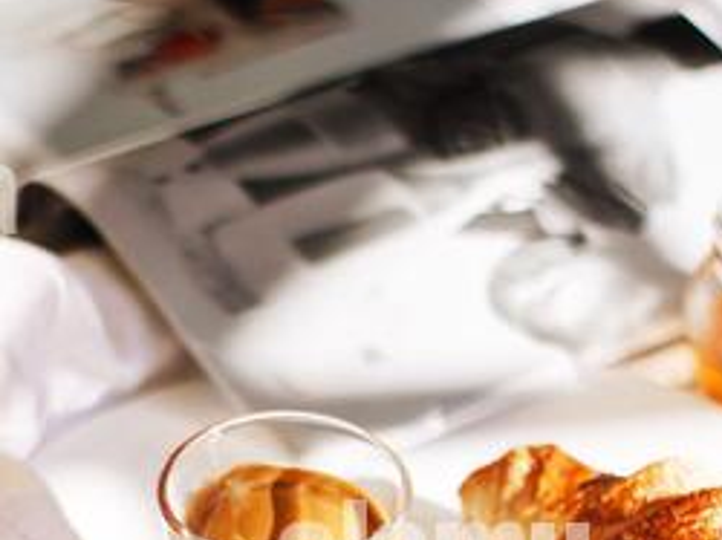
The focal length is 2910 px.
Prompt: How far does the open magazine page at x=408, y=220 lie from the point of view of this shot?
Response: around 98.2 centimetres

